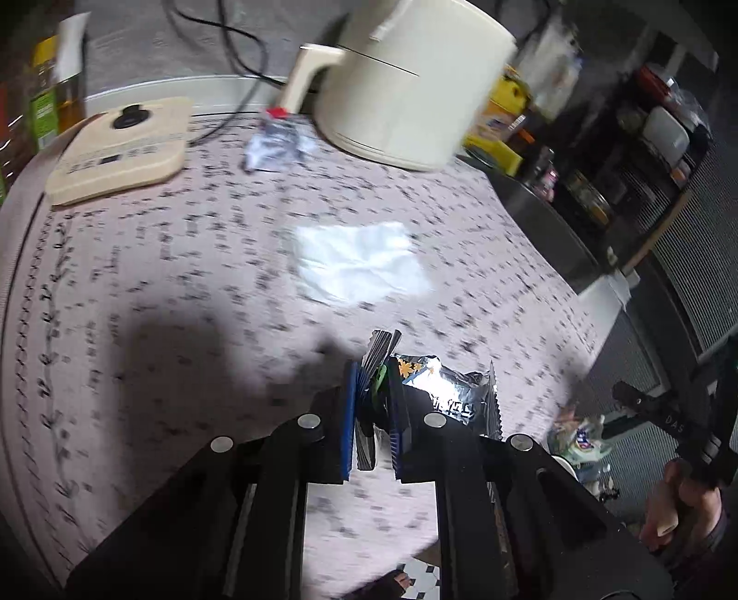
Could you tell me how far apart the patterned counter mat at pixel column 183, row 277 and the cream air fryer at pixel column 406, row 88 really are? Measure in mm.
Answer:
290 mm
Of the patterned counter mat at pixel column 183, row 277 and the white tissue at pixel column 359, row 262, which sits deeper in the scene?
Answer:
the white tissue
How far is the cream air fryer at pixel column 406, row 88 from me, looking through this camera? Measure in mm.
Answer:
253 mm
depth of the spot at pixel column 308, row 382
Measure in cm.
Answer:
15.6 cm
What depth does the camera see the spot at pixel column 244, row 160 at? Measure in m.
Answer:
0.261 m
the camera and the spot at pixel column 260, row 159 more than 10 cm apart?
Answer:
yes
